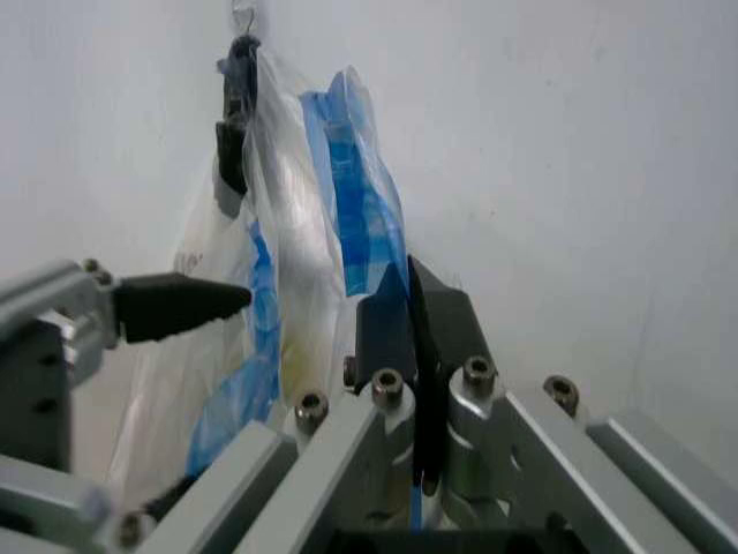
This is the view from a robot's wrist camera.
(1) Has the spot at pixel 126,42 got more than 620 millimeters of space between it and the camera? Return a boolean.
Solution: False
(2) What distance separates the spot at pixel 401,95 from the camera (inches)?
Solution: Approximately 13.9 inches.
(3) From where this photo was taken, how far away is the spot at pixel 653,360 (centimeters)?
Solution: Approximately 35.6 centimeters.
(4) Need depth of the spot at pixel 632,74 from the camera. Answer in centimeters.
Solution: Approximately 30.9 centimeters.
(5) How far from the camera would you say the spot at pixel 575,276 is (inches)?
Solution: Approximately 14.0 inches.
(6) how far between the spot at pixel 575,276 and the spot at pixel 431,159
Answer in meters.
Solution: Approximately 0.161 meters.
